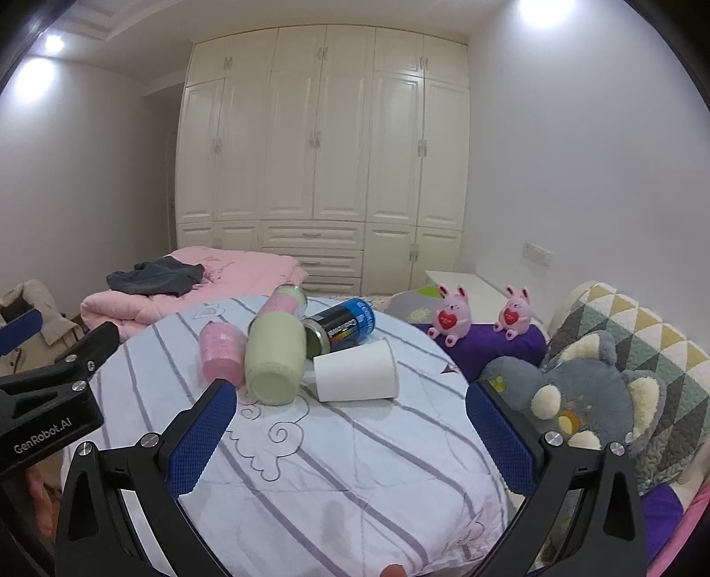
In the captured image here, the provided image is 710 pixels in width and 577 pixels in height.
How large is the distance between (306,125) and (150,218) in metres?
2.478

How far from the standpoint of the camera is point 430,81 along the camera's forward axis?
1.539 m

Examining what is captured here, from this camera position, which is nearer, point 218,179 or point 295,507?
point 295,507

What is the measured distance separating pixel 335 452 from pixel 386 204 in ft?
6.407

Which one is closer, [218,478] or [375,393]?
[218,478]

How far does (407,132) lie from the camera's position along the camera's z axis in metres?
1.724

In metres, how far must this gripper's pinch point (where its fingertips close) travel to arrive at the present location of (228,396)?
0.058

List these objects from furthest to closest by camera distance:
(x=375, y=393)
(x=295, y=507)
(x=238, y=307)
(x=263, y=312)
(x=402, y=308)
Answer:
(x=402, y=308) → (x=238, y=307) → (x=263, y=312) → (x=375, y=393) → (x=295, y=507)

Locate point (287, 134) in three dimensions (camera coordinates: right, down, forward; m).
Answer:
(-0.463, -1.259, 1.708)

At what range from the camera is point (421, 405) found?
0.976ft

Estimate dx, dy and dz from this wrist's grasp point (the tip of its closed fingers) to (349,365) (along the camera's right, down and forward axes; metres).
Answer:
(-0.001, 0.028, 0.154)

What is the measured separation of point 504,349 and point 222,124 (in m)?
2.313

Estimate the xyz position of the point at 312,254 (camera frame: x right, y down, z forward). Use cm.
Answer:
(-28.7, -38.4, 207.2)

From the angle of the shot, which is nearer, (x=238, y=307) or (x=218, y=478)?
(x=218, y=478)

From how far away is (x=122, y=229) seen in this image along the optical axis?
7.369 feet

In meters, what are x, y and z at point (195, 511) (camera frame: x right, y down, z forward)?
(-0.125, 0.168, 0.148)

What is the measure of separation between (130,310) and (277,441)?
99.3 centimetres

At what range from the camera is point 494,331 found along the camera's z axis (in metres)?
0.763

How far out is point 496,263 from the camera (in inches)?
59.95

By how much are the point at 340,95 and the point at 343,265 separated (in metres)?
1.347

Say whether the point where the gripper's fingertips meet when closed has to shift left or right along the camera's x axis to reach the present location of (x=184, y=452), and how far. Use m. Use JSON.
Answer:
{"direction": "left", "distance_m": 0.052}

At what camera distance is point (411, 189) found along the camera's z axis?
6.232ft

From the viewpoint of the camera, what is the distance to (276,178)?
72.54 inches

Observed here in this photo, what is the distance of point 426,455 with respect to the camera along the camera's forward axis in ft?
0.751

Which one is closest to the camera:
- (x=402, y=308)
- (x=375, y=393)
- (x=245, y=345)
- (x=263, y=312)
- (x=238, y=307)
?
(x=375, y=393)

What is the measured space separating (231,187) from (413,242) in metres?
1.493

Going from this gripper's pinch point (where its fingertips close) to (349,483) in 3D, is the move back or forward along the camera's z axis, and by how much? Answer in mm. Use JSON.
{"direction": "forward", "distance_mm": 71}
